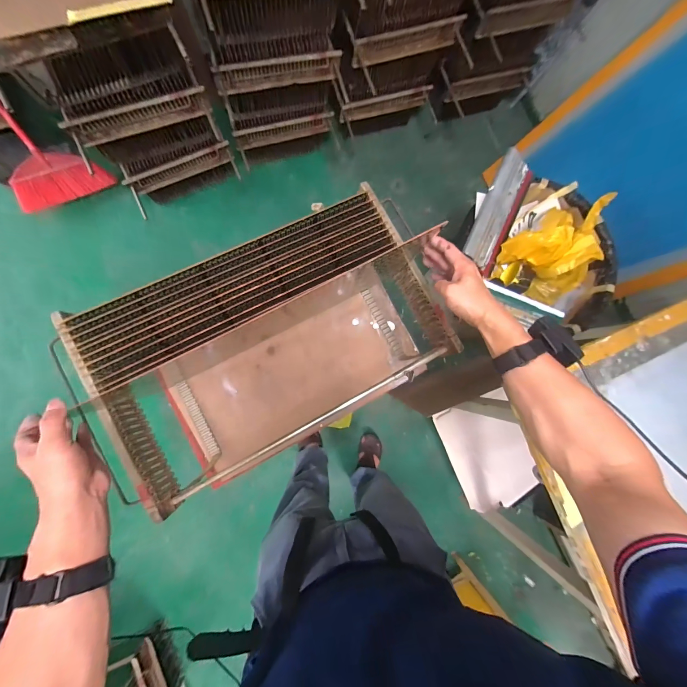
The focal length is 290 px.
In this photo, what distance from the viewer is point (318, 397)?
2.609 feet

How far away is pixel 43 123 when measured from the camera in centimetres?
119.1

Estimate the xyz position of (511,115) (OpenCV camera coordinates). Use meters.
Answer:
(0.834, -1.132, 1.446)

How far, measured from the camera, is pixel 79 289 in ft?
4.157

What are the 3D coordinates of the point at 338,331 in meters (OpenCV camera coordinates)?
(-0.013, -0.033, 0.816)

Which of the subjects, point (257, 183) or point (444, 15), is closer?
point (444, 15)

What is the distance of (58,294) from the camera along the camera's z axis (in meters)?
1.245

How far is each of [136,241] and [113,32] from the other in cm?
77.4

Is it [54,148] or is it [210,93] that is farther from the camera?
[54,148]

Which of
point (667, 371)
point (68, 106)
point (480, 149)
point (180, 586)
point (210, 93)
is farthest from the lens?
point (480, 149)

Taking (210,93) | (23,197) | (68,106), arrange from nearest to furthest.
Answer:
(68,106) < (210,93) < (23,197)

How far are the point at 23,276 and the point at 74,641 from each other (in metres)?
1.572

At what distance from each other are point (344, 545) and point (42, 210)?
5.589ft

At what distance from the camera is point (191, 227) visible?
4.424 feet

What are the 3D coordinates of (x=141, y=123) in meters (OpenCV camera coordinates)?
(-0.653, -0.709, 0.941)

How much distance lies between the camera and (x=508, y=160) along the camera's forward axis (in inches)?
32.13

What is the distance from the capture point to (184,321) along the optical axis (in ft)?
1.747

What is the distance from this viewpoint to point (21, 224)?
1.243m

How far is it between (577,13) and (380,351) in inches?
63.75

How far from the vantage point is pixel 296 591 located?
0.430 m

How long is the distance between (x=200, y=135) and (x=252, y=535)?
1.636 meters

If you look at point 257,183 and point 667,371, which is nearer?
point 667,371

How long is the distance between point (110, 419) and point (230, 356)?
0.945 ft
